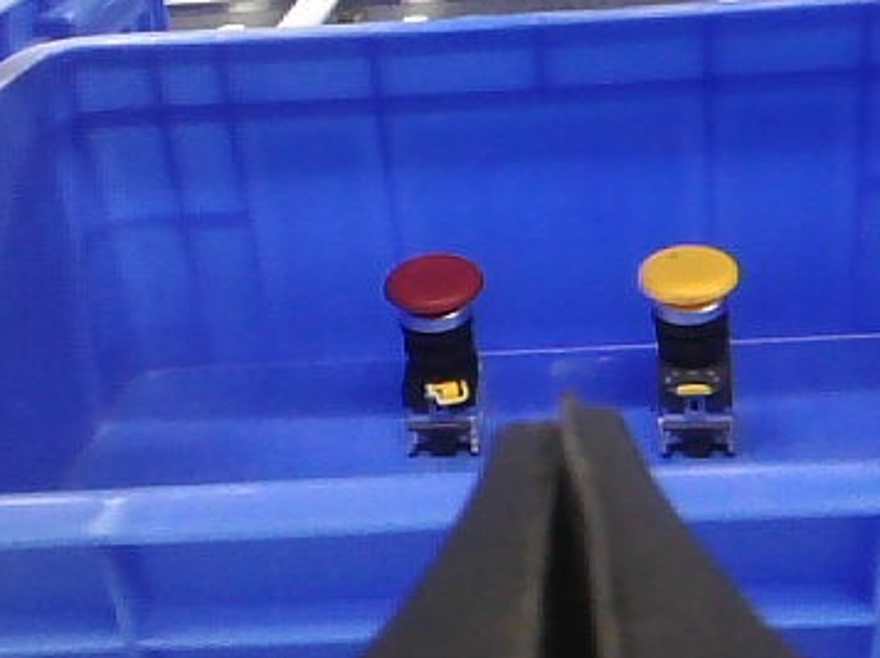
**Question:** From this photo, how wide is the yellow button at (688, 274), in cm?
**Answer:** About 3.7 cm, judging by the image.

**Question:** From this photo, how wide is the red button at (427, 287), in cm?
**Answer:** About 3.7 cm, judging by the image.

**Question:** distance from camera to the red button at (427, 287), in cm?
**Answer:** Roughly 46.1 cm from the viewpoint.

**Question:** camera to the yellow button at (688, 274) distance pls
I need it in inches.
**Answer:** The depth is 17.8 in.

